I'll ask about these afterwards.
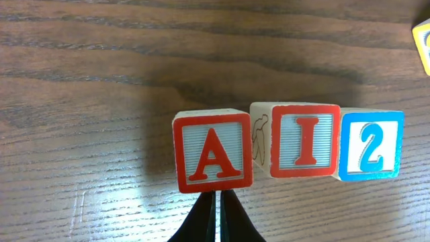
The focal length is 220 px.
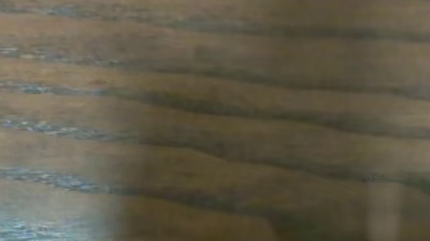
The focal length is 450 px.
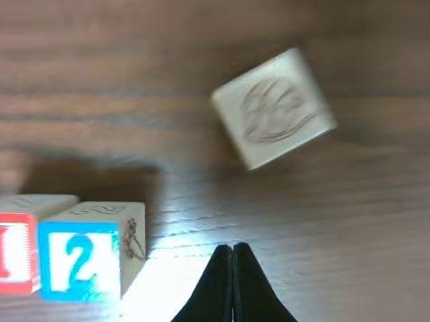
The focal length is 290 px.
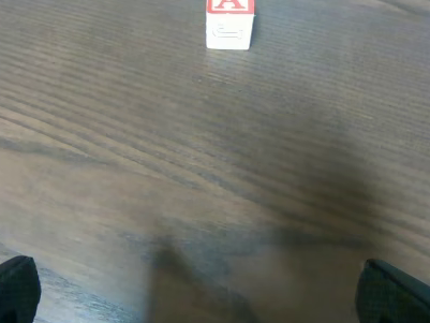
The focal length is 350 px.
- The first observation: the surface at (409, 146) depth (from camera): 0.13m
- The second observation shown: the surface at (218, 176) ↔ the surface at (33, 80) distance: 0.06m
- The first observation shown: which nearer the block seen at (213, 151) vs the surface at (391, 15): the block seen at (213, 151)
